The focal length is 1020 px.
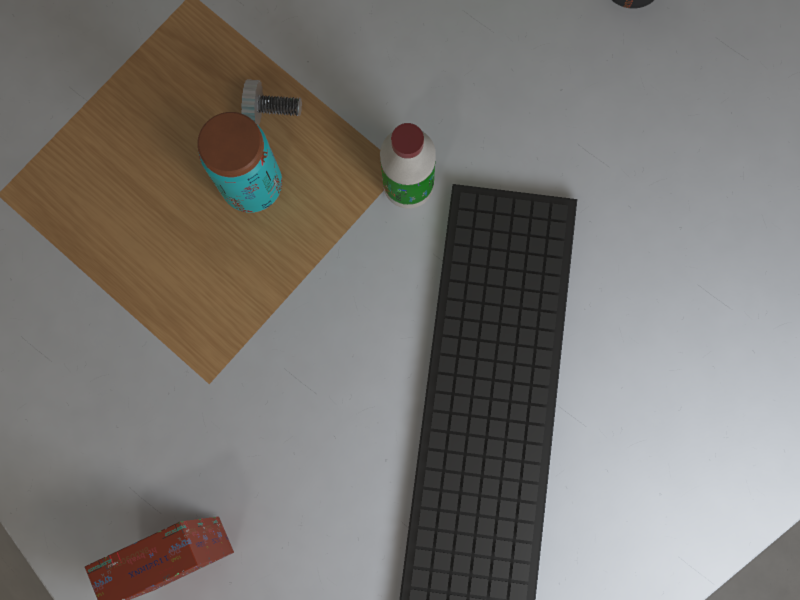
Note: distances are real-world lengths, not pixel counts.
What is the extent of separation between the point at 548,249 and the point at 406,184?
16.7 centimetres

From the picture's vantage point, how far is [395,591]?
99.4 cm

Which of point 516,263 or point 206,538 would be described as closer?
point 206,538

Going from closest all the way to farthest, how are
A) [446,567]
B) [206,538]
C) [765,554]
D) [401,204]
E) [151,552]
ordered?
1. [151,552]
2. [206,538]
3. [446,567]
4. [401,204]
5. [765,554]

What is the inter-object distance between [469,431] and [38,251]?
1.589 ft

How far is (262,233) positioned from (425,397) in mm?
242

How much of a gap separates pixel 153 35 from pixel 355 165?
26.6 centimetres

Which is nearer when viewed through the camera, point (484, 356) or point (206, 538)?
point (206, 538)

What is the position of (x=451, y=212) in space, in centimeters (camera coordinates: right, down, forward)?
(5.3, -9.0, 104.9)

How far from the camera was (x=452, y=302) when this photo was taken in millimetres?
1029

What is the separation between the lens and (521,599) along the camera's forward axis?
38.36 inches

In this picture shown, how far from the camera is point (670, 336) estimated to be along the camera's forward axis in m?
1.036

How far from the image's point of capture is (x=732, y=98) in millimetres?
1082

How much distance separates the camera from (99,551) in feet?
3.298

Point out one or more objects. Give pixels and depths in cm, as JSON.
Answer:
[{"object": "keyboard", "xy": [490, 398], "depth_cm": 101.3}, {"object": "bolt", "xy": [266, 103], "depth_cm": 105.7}]

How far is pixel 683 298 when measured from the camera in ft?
3.422

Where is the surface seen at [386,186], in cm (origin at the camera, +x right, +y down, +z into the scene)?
(-1.4, -11.4, 102.7)

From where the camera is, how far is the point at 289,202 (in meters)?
1.068
